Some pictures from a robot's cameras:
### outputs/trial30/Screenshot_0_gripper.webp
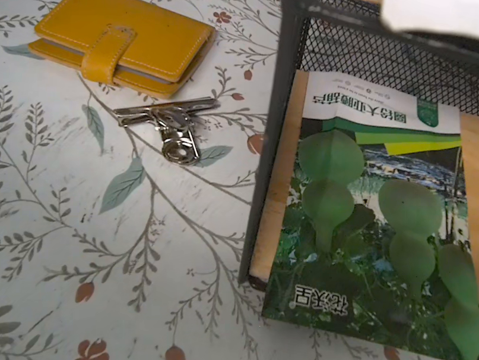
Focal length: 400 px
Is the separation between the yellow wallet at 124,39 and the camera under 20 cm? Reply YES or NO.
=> NO
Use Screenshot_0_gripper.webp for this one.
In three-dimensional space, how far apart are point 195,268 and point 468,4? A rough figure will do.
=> around 18 cm
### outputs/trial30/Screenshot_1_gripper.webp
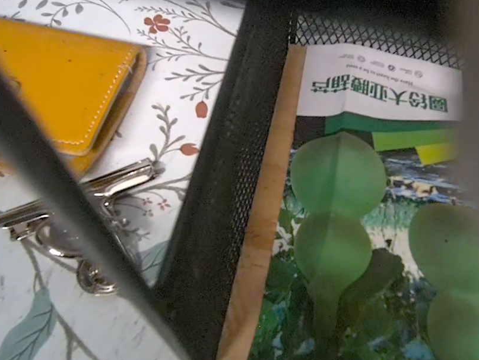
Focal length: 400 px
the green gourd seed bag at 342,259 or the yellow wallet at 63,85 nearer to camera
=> the green gourd seed bag
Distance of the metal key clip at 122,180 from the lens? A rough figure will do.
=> around 19 cm
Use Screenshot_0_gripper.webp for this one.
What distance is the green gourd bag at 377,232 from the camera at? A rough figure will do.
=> around 23 cm
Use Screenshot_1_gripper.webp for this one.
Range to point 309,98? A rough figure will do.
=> around 21 cm
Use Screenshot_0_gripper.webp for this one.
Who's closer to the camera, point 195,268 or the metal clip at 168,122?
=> point 195,268
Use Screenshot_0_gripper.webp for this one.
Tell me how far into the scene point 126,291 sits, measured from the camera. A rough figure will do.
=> around 22 cm
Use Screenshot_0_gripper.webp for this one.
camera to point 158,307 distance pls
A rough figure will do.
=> around 21 cm
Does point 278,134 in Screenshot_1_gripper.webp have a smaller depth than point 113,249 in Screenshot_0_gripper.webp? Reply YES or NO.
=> YES
